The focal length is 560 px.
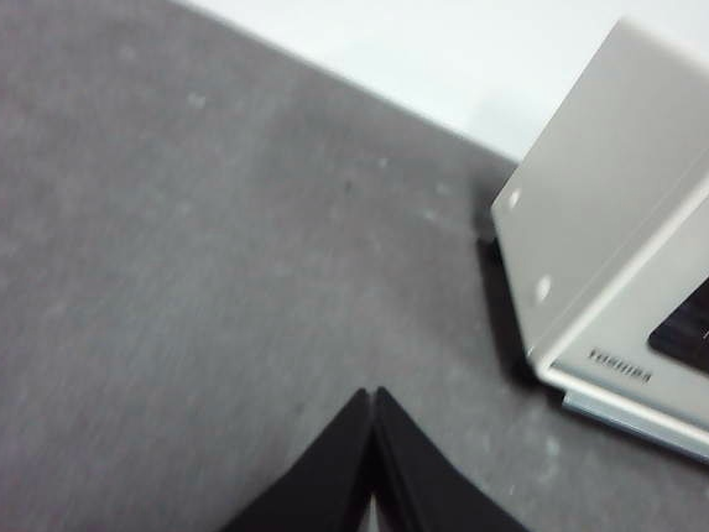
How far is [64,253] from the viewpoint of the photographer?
0.939 feet

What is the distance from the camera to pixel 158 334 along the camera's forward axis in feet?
0.883

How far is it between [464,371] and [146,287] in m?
0.189

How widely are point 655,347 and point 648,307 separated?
0.030 m

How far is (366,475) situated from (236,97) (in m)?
0.478

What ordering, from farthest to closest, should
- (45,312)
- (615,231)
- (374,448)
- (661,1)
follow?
(661,1), (615,231), (45,312), (374,448)

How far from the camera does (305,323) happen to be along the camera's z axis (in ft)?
1.044

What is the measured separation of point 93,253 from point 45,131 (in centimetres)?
11.7

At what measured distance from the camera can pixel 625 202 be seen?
0.977 ft

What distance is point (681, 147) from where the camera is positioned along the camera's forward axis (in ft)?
0.888

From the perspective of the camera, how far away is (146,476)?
214mm

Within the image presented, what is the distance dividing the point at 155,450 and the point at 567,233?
25.9cm

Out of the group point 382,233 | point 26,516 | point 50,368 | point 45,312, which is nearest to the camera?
point 26,516

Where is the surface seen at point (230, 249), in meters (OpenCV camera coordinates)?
(-0.075, -0.010, 0.344)

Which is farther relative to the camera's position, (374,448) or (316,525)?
(374,448)

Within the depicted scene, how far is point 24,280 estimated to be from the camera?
263mm

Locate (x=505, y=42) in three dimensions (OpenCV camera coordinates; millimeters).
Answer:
(184, -273, 683)

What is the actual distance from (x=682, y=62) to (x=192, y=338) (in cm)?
29.4

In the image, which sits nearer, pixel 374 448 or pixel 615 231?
pixel 374 448

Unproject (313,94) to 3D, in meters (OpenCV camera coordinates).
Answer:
(-0.045, -0.189, 0.622)

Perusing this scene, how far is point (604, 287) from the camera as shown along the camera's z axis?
0.951ft

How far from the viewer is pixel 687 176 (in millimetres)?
259

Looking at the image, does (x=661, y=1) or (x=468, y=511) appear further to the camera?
(x=661, y=1)
